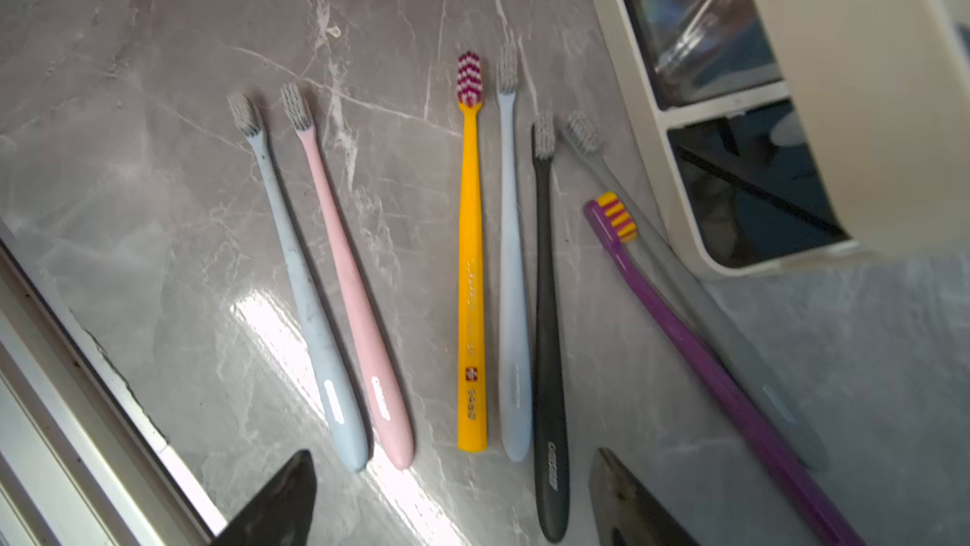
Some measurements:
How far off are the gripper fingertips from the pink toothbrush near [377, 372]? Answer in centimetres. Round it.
9 centimeters.

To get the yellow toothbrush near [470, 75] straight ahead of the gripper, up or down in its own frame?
Up.

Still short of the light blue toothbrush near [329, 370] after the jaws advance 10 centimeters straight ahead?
No.

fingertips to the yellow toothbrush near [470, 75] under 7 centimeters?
No.

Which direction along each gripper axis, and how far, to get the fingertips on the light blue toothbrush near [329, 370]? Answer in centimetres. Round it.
Left: 6 centimeters, down: 4 centimeters, forward: 7 centimeters.

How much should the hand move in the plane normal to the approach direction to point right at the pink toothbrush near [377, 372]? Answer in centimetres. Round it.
Left: 4 centimeters, down: 4 centimeters.

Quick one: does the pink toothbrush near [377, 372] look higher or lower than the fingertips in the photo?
Higher.

